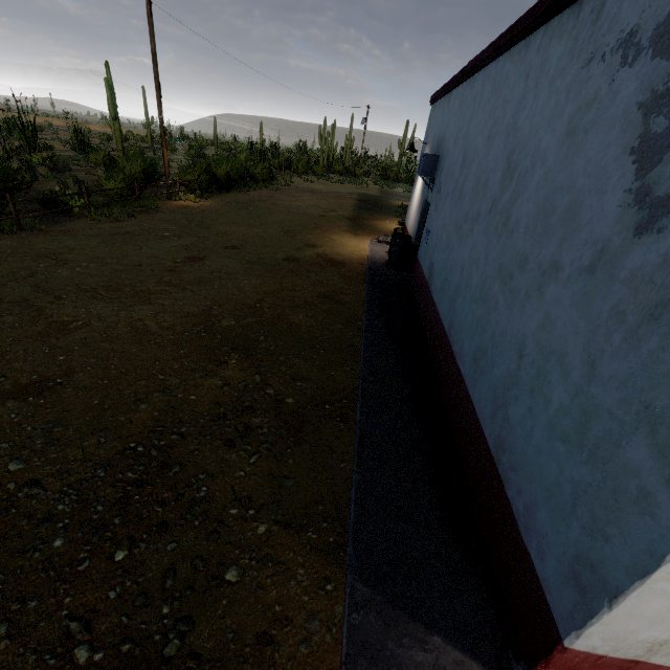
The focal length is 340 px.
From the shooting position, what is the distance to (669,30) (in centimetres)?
211

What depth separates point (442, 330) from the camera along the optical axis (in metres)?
5.93

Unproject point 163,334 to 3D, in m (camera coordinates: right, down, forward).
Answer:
(-3.04, -0.01, 5.95)

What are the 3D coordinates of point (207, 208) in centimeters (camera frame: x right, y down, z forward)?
(-584, -580, 1539)

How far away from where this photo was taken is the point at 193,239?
1092 cm

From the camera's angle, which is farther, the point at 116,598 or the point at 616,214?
the point at 116,598

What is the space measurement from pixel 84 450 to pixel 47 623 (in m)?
1.68

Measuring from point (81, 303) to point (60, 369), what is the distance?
2219mm

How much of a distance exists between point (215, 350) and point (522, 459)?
471 centimetres

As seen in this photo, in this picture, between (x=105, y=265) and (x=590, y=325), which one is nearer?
(x=590, y=325)

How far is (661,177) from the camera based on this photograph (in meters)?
1.99

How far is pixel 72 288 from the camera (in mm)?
7078

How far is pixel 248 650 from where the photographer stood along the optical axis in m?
2.52

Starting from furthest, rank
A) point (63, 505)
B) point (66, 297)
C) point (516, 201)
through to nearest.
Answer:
point (66, 297)
point (516, 201)
point (63, 505)

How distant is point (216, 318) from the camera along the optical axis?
21.8 ft

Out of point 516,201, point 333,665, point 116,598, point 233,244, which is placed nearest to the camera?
point 333,665

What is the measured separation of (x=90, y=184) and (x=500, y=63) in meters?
21.7

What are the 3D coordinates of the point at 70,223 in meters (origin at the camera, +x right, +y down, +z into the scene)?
(-9.03, -3.81, 11.45)

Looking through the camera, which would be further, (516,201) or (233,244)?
(233,244)

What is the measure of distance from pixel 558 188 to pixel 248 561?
4.40 metres

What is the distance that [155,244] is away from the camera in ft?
33.1

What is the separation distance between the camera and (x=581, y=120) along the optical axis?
2869 millimetres

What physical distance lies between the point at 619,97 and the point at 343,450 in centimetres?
417
